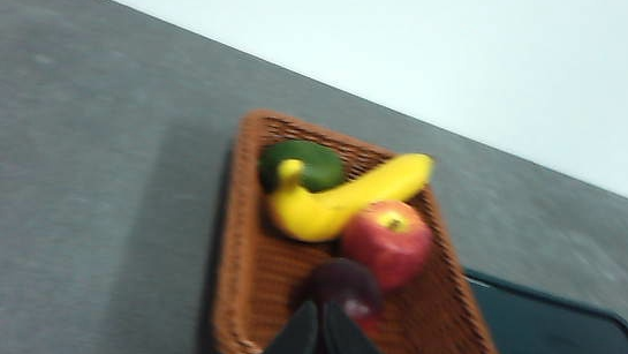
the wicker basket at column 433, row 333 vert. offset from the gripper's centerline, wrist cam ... down: 17 cm
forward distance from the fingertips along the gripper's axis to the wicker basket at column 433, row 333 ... 23 cm
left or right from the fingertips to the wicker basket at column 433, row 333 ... right
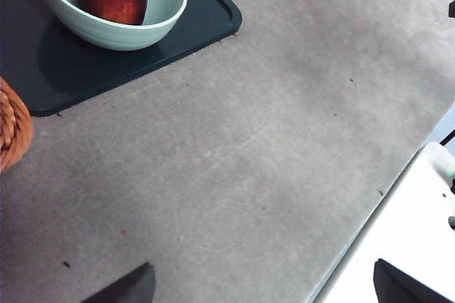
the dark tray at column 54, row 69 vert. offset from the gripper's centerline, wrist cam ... up: 5 cm
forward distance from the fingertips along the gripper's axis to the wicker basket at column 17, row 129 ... 11 cm
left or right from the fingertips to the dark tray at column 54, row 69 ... left
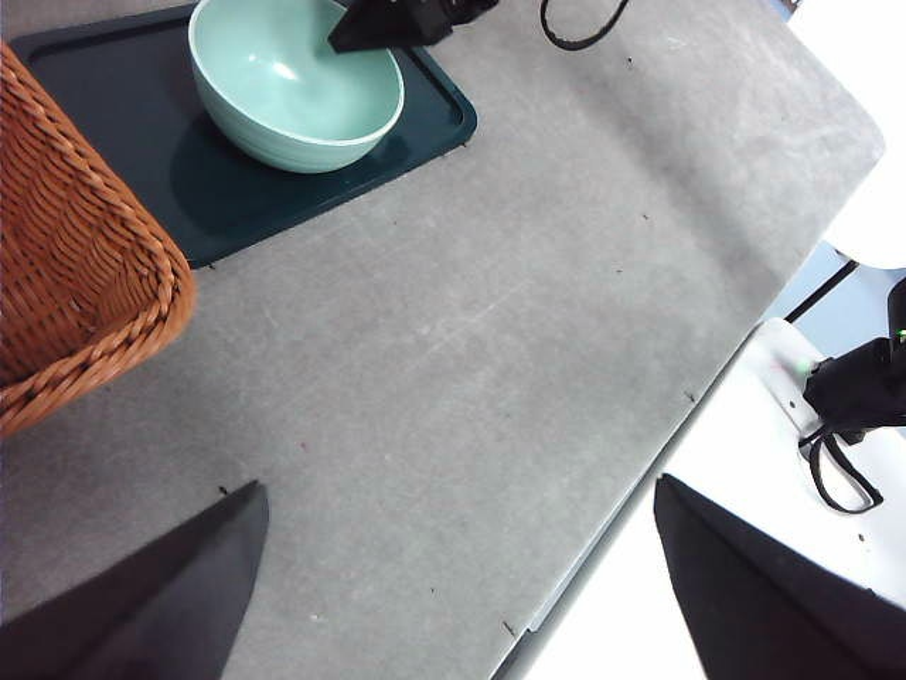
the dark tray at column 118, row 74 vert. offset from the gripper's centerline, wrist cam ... up: 8 cm
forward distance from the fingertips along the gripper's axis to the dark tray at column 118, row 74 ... 30 cm
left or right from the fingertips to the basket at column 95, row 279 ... left
